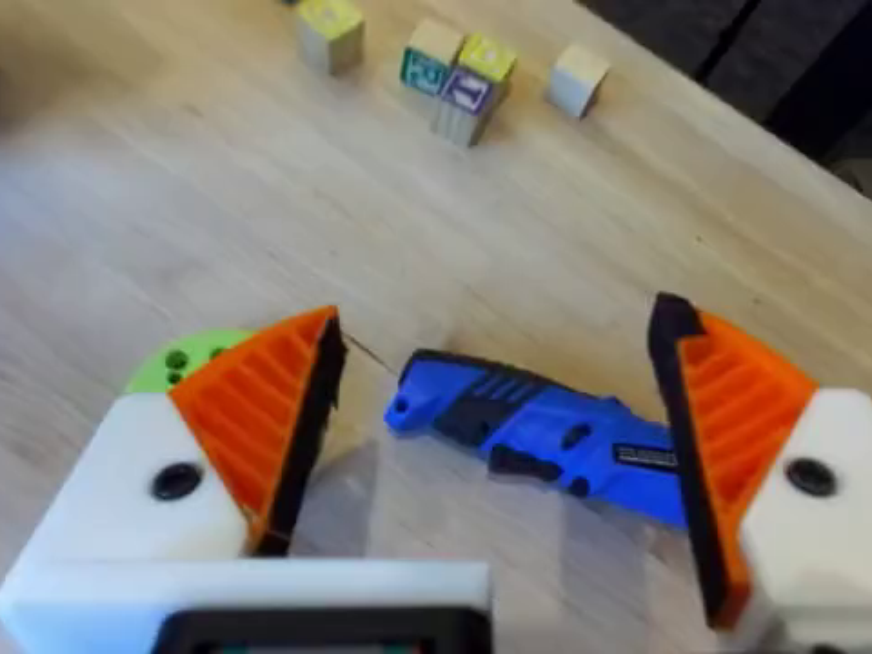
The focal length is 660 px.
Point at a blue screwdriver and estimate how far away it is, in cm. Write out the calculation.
Location: (536, 433)
Edge pixels: (533, 479), (561, 385)
Span in pixels = √((561 − 533)² + (479 − 385)²) = 98 px
True span ≈ 4.6 cm
Depth = focal length × true span / span in pixels = 660 × 4.6 / 98 = 31.0 cm
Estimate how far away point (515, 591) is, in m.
0.31
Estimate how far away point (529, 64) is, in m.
0.46
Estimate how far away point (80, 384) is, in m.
0.31
